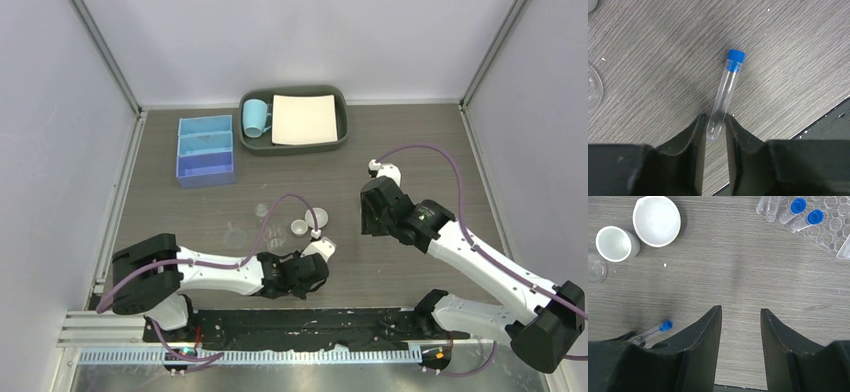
In this image, the rack @ <849, 217> sits on the gripper's right.
